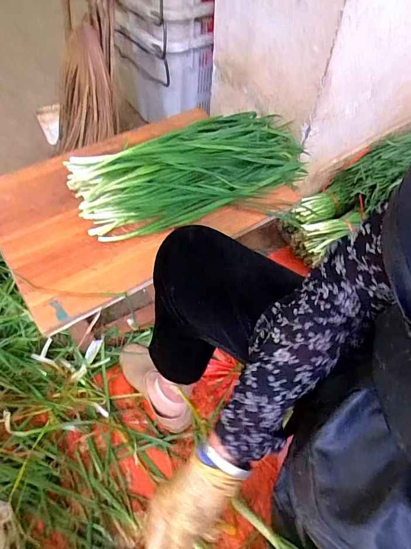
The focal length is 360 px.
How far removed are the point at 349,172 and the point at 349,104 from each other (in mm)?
192

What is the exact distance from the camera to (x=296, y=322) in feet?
1.171

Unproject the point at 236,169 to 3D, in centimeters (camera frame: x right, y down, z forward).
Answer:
(6.1, -20.2, 69.2)

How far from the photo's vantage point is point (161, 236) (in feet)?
2.112

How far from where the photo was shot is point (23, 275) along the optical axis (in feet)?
1.922

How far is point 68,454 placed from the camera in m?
0.672

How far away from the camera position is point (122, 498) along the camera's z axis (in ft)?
2.143

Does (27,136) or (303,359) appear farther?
(27,136)

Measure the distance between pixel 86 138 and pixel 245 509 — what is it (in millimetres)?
967

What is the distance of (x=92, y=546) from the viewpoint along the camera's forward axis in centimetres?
60.5

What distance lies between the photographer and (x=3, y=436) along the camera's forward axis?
672mm

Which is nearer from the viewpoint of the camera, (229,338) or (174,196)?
(229,338)

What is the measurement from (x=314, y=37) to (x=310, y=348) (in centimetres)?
61.0

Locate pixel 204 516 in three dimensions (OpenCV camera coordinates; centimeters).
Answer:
(-0.1, 23.0, 34.1)

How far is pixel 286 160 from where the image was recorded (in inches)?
29.12

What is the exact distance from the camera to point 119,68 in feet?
3.615

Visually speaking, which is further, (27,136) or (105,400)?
(27,136)

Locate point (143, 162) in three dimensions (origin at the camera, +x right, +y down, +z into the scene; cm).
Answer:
(-11.0, -19.6, 62.9)

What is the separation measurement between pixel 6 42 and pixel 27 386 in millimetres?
1295

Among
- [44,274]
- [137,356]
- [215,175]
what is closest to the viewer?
[44,274]

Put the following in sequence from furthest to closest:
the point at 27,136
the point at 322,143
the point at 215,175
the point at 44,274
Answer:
the point at 27,136, the point at 322,143, the point at 215,175, the point at 44,274

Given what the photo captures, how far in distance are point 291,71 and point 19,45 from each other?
1.116m

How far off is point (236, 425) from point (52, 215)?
50.9 cm
